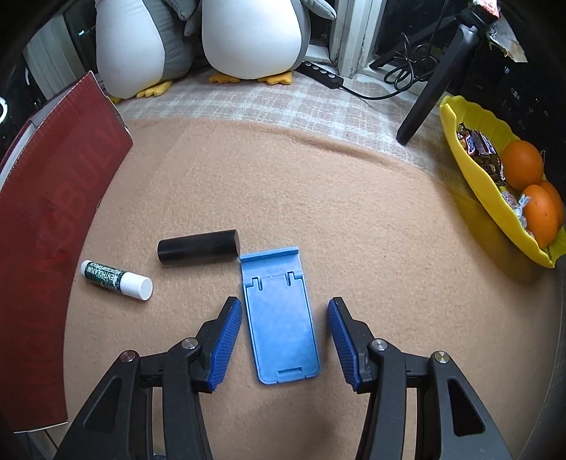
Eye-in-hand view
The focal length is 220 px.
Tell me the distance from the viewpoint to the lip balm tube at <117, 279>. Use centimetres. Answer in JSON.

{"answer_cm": 11.2}

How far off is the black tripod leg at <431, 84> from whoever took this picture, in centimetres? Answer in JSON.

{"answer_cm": 12.3}

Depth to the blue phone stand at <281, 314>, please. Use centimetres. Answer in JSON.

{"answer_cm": 12.0}

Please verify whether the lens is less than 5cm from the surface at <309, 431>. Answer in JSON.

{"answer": false}

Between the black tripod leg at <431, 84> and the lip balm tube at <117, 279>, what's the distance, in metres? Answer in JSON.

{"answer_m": 0.296}

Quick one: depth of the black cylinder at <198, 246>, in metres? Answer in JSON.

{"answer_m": 0.121}

